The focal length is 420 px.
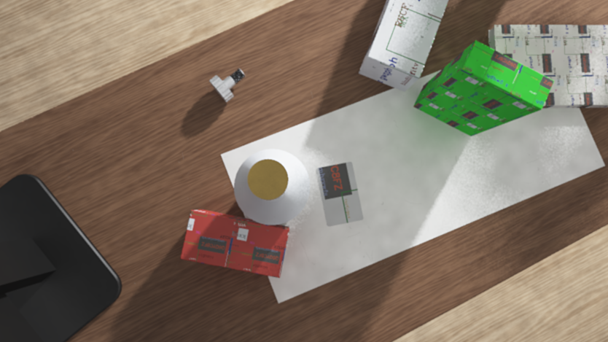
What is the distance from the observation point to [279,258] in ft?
1.71

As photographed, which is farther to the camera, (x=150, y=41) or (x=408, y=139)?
(x=150, y=41)

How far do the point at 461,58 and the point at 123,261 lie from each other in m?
0.51

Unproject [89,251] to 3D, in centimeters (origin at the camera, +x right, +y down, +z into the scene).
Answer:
(-29.2, 11.0, 58.0)

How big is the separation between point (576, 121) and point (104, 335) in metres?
0.75

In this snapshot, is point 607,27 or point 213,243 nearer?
point 213,243

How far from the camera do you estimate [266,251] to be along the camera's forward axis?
52.2 centimetres

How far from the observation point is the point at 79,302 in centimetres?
57.4

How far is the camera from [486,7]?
0.65 metres

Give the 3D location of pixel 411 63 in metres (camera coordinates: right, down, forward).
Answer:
(0.143, -0.142, 0.561)

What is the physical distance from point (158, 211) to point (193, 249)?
0.11 meters

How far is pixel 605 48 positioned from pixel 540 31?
103 millimetres

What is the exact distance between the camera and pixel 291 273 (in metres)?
0.60

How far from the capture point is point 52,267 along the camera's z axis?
573 mm

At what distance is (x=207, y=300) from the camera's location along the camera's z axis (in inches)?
23.30

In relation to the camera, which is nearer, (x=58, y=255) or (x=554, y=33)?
(x=58, y=255)

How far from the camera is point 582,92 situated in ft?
2.05

